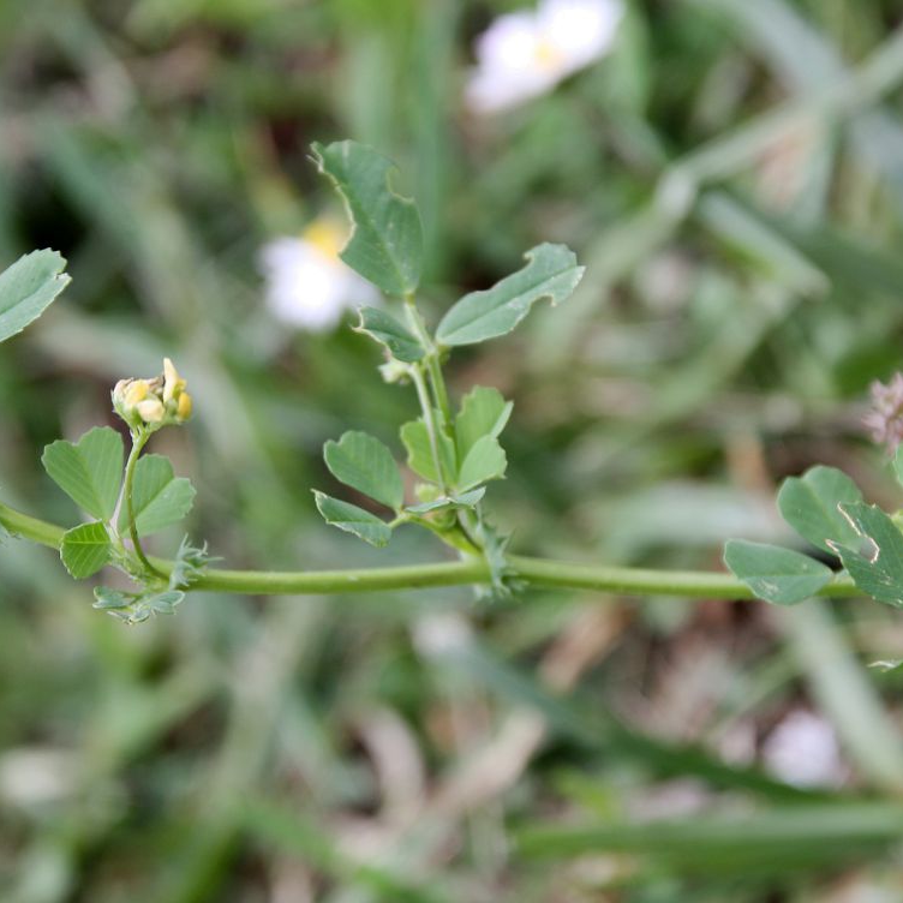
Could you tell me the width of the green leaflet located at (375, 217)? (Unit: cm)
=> 0.8 cm
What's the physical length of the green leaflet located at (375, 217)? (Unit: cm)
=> 1.5 cm
